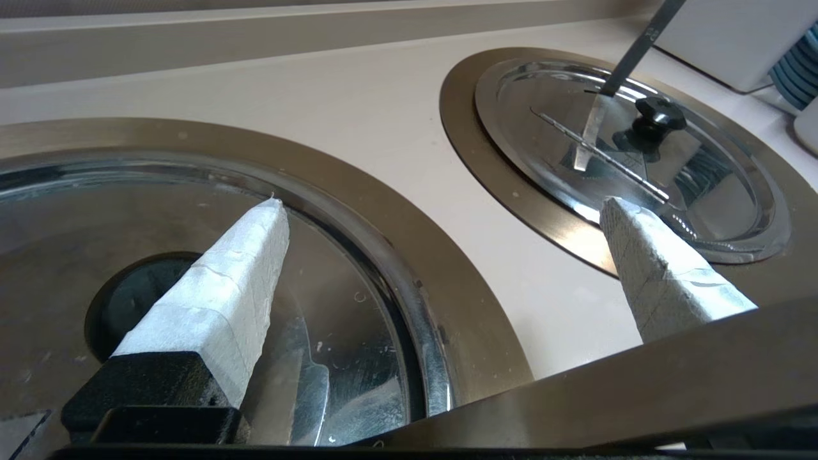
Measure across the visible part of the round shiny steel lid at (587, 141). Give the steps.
True span ≈ 23.2 cm
Edge pixels: (475, 100), (788, 215)
Span in the image = √((788 - 475)² + (215 - 100)²) = 333 px
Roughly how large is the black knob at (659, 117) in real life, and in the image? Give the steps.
True span ≈ 3.4 cm
Edge pixels: (656, 142), (663, 99)
Span in the image = √((663 - 656)² + (142 - 99)²) = 44 px
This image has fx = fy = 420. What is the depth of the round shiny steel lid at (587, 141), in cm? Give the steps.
Depth = focal length × true span / span in the image = 420 × 23.2 / 333 = 29.3 cm
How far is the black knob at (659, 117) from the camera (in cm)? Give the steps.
Depth = focal length × true span / span in the image = 420 × 3.4 / 44 = 32.5 cm
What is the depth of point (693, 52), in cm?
46.2
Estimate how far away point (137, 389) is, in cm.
7.4
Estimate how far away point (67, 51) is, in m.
0.223
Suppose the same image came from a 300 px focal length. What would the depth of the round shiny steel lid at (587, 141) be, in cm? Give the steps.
Depth = focal length × true span / span in the image = 300 × 23.2 / 333 = 20.9 cm
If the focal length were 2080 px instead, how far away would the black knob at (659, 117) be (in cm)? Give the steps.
Depth = focal length × true span / span in the image = 2080 × 3.4 / 44 = 160.7 cm
